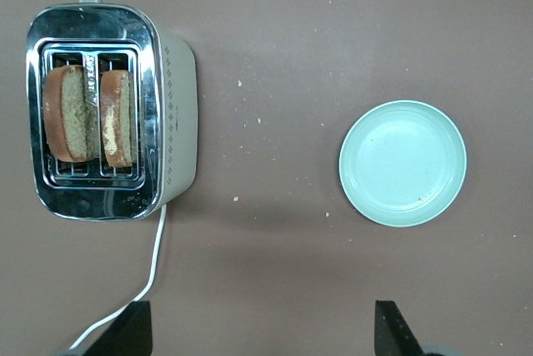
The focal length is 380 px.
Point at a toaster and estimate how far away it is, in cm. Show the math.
Pixel: (101, 37)
Opposite edges: (109, 4), (116, 220)
Span in pixels = sqrt((116 - 109)^2 + (220 - 4)^2) = 216 px
True span: about 24.3 cm
Distance = focal length * true span / span in pixels = 380 * 24.3 / 216 = 42.8 cm
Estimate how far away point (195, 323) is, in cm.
65.0
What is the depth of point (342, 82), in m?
0.60
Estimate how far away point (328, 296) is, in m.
0.64
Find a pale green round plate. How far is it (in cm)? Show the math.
Pixel: (404, 151)
Opposite edges: (339, 163), (466, 163)
Span in pixels = 466 - 339 = 127 px
True span: about 19.8 cm
Distance = focal length * true span / span in pixels = 380 * 19.8 / 127 = 59.2 cm
